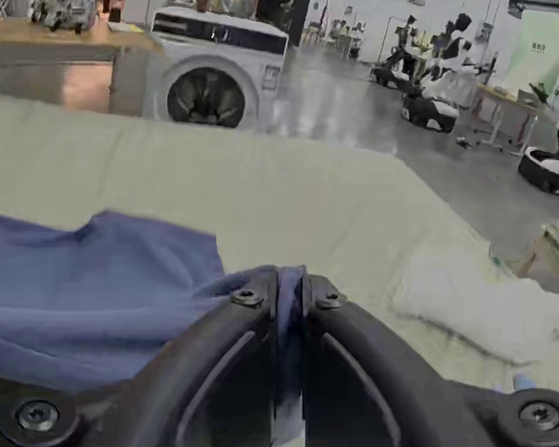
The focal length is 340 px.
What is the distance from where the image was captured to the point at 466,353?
1.535 ft

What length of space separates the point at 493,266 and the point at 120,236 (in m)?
0.71

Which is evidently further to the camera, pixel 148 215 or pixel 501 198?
pixel 501 198

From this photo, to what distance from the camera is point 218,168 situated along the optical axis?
30.59 inches

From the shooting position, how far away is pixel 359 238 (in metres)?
0.67

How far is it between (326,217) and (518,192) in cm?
310.8

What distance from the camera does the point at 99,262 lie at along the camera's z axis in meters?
0.45

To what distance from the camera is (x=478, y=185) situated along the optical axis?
110.30 inches

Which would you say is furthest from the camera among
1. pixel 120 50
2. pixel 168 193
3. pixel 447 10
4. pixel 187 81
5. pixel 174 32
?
pixel 447 10

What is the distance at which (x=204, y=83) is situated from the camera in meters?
1.39

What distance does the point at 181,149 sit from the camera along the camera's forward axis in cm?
80.4

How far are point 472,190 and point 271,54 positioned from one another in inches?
88.14

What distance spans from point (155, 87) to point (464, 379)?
1.46 meters

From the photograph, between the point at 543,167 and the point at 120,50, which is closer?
the point at 120,50

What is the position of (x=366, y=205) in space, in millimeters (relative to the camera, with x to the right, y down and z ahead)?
(200, -36, 786)

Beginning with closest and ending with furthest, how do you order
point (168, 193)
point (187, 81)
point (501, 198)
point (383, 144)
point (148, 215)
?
point (148, 215)
point (168, 193)
point (187, 81)
point (501, 198)
point (383, 144)

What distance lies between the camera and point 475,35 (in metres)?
5.12

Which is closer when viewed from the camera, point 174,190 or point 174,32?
point 174,190

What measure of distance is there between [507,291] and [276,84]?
1224 mm

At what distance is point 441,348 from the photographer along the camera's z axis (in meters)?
0.47

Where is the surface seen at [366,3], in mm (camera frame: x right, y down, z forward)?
(1995, -4836, 6407)

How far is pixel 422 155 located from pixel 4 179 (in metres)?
3.35

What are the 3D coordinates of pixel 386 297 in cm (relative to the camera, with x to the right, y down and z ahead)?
(17.2, 12.7, 54.9)
